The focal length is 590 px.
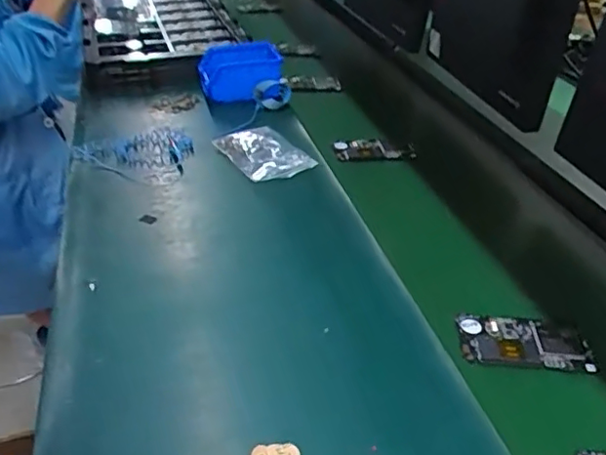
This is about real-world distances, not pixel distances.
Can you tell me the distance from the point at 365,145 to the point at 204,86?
303 millimetres

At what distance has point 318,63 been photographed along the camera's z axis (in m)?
1.325

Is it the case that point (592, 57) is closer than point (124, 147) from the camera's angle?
Yes

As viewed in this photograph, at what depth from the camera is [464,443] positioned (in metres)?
0.466

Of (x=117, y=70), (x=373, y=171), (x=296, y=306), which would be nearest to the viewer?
(x=296, y=306)

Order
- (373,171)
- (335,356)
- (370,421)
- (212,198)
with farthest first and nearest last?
(373,171)
(212,198)
(335,356)
(370,421)

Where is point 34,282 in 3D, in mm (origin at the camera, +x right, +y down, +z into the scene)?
(-520, 107, 1139)

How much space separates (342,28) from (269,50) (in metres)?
0.313

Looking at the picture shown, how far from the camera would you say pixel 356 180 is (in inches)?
34.83

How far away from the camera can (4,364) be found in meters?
1.417

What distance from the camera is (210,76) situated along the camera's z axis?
1.004 m

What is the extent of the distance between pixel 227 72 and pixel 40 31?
294 millimetres

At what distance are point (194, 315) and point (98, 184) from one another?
28.7 centimetres

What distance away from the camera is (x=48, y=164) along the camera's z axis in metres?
1.119

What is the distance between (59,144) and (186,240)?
57.6cm

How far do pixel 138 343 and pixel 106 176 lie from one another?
316mm

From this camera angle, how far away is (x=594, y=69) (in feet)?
2.461

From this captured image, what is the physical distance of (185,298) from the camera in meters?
0.619

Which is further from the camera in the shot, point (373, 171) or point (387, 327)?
point (373, 171)

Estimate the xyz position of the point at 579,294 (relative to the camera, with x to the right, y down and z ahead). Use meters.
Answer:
(0.416, 0.101, 0.888)

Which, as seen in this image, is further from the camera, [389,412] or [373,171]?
[373,171]

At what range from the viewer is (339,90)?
44.42 inches

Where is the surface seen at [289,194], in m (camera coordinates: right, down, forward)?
(-0.017, -0.042, 0.752)
